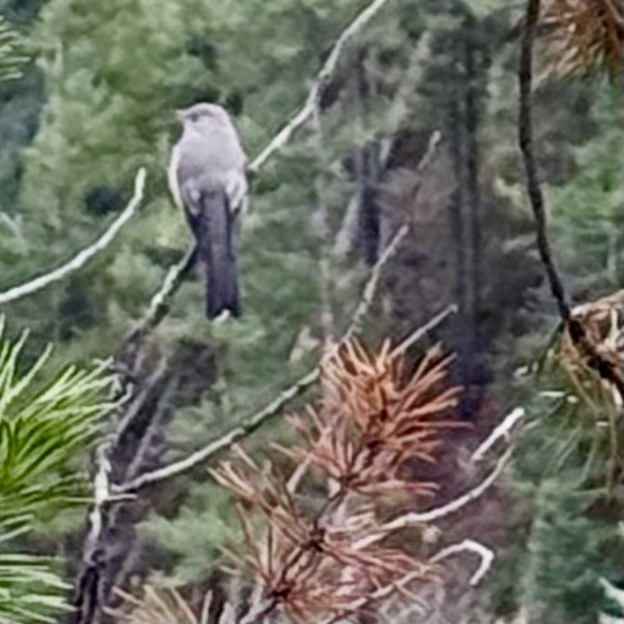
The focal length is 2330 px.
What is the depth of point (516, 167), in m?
2.022
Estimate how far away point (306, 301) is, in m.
1.999
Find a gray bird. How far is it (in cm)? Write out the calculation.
Position in the image: (211, 197)
Edges: (202, 104), (222, 310)
Size in the image = sqrt((222 - 202)^2 + (310 - 104)^2) = 207 px
True size: about 17.7 cm
Distance from the camera = focal length * true size / size in the image = 2330 * 17.7 / 207 = 199.2 cm
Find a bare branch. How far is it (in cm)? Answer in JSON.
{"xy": [309, 105], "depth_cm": 201.1}
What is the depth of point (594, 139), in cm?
203.4
